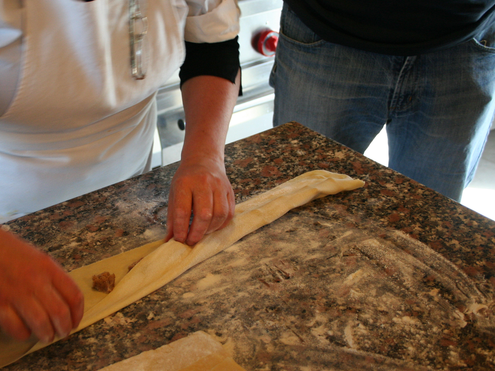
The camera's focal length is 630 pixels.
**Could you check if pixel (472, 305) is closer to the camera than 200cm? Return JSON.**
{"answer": true}

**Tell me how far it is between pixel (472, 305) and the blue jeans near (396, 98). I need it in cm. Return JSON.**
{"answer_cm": 51}

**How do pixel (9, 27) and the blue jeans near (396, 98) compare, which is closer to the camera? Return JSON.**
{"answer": "pixel (9, 27)"}

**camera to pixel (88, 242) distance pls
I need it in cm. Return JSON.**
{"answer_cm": 86}

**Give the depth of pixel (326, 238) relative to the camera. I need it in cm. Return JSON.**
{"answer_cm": 86}

